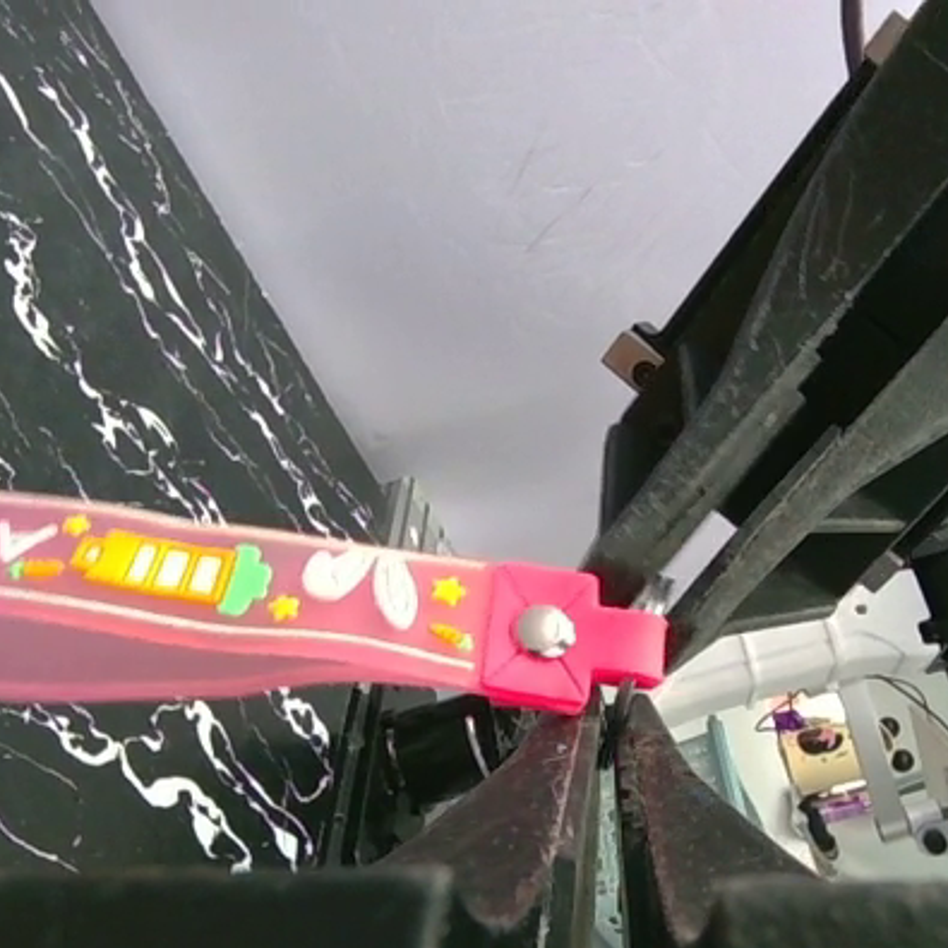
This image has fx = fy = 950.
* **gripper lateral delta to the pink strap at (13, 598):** 6.8 centimeters left.
